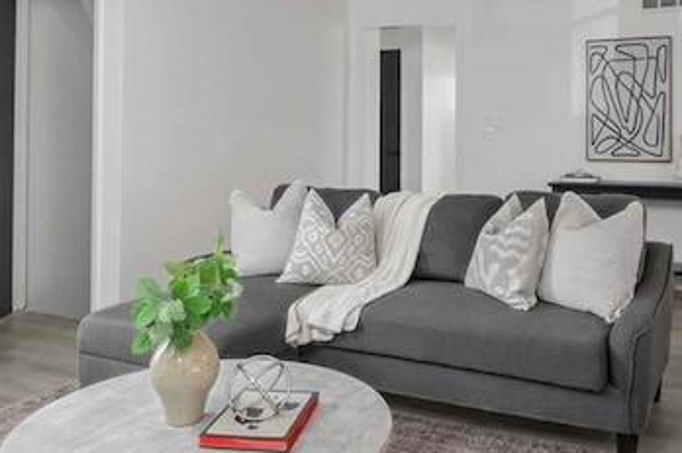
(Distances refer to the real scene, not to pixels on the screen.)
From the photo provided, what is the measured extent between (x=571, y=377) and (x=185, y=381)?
1.35m

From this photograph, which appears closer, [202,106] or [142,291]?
[142,291]

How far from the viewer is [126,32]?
4.18 meters

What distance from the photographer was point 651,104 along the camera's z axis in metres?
5.11

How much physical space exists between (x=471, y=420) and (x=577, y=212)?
956mm

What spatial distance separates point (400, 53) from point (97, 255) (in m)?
4.64

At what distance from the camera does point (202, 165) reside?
4.83m

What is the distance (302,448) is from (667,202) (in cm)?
440

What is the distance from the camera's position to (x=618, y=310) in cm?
253

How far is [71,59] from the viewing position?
4.80 metres

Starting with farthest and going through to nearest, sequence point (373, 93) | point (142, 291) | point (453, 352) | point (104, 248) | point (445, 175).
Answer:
point (445, 175) → point (373, 93) → point (104, 248) → point (453, 352) → point (142, 291)

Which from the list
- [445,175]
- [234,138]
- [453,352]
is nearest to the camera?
[453,352]

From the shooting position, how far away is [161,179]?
4.52 metres

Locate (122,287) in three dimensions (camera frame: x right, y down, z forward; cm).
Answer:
(-128, 35, 429)

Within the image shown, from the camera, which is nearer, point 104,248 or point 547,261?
point 547,261

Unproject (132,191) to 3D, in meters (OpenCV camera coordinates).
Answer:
(-1.25, -0.22, 4.32)

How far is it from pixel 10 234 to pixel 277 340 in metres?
2.67

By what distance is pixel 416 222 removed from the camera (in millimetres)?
3296

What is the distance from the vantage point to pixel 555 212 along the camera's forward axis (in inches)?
117

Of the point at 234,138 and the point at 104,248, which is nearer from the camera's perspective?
the point at 104,248

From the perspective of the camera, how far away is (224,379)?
2.11 m

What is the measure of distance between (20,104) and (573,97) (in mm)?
4075

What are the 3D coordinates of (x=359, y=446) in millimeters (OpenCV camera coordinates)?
(48, 505, 1662)
